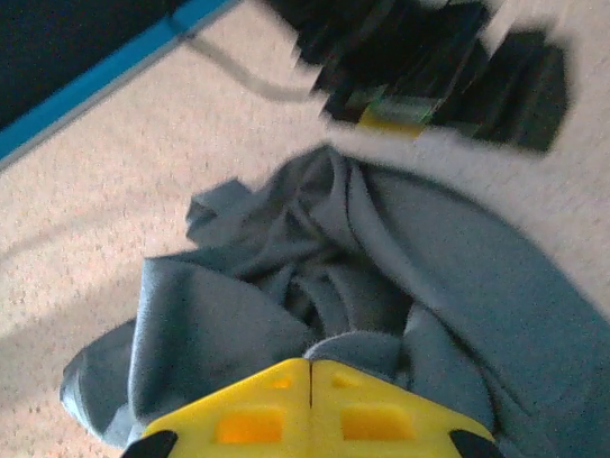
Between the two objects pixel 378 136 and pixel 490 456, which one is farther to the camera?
pixel 378 136

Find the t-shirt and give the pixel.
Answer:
(372, 283)

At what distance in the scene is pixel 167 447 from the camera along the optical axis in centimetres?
6.0

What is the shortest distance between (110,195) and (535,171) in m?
0.376

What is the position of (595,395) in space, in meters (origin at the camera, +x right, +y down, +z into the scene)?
(0.139, 0.080, 0.209)

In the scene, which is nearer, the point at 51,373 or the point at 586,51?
the point at 51,373

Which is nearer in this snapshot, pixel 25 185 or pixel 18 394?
pixel 18 394

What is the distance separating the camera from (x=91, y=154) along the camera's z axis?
47.2 cm

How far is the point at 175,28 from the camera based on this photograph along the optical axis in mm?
628

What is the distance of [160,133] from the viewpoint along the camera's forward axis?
18.32 inches

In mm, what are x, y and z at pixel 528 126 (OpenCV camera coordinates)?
(102, -47, 199)

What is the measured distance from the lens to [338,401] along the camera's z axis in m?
0.072

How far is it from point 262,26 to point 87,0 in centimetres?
23.2

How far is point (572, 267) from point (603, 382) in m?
0.088

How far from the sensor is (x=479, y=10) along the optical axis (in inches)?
7.70

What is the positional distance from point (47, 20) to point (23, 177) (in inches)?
8.36

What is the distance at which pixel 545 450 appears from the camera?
0.619 feet

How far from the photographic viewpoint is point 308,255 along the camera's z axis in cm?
28.3
